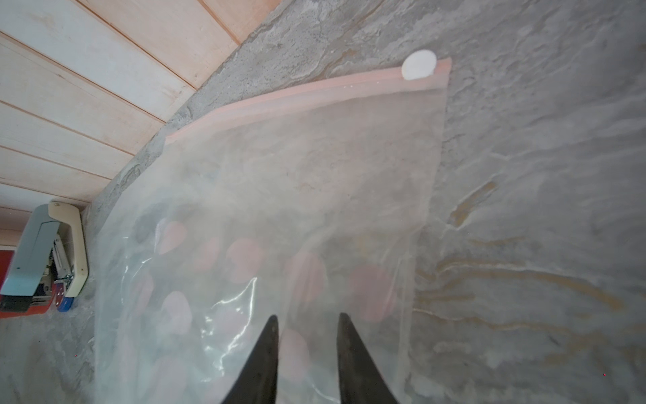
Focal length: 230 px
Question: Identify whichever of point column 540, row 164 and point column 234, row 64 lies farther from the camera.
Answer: point column 234, row 64

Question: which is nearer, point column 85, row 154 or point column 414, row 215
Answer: I'd say point column 414, row 215.

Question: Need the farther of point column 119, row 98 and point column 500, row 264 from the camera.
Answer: Point column 119, row 98 is more distant.

